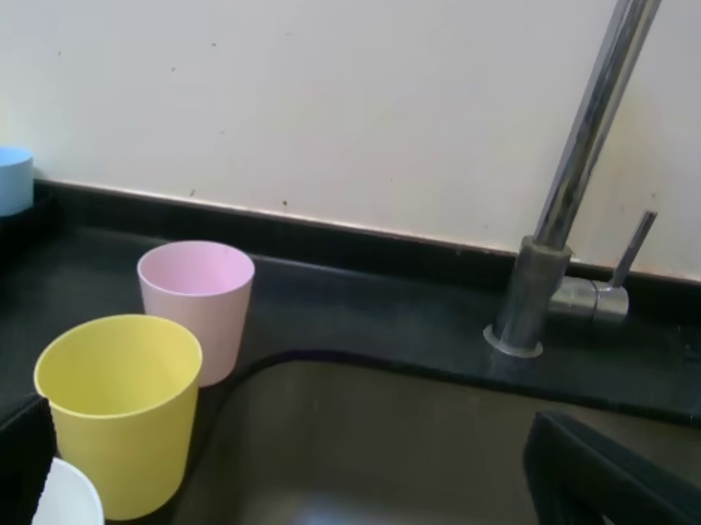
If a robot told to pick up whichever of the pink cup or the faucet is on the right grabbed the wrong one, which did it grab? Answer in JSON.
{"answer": "the pink cup"}
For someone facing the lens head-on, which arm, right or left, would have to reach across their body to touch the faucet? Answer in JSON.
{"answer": "right"}
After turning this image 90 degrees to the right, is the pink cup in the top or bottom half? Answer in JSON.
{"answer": "top"}
